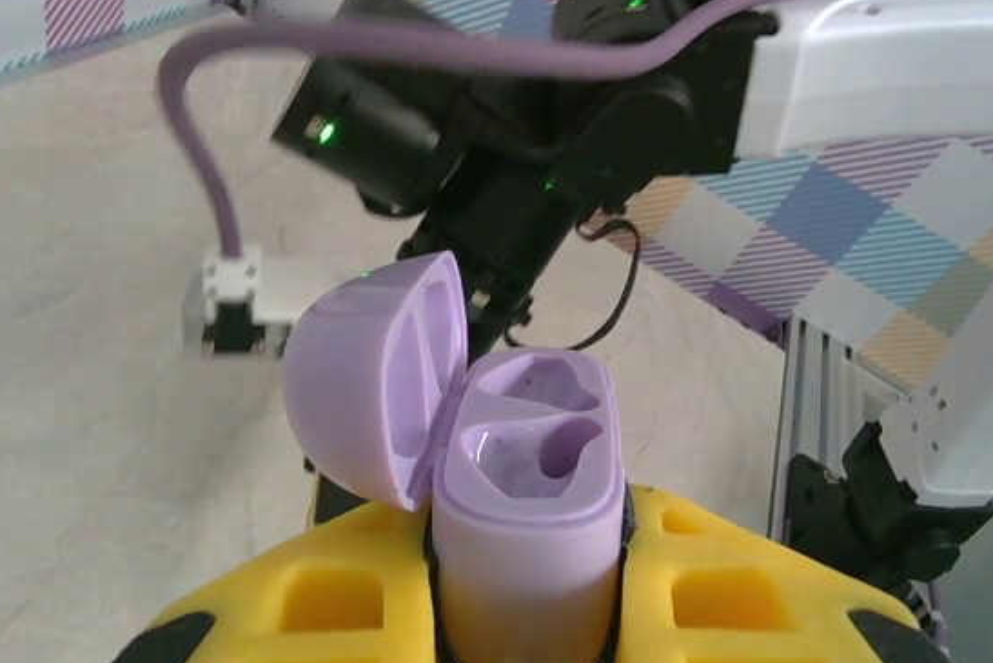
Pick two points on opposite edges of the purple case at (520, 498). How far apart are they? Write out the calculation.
Real size ≈ 4.5 cm
Endpoints: (358, 280), (609, 618)
Size in pixels = sqrt((609 - 358)^2 + (618 - 280)^2) = 421 px
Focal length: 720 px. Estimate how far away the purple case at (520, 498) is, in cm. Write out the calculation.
Depth = focal length * real size / size in pixels = 720 * 4.5 / 421 = 7.7 cm
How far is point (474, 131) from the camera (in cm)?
26.0
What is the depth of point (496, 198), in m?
0.279
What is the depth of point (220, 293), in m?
0.267
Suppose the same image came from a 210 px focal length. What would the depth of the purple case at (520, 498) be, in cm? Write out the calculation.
Depth = focal length * real size / size in pixels = 210 * 4.5 / 421 = 2.2 cm
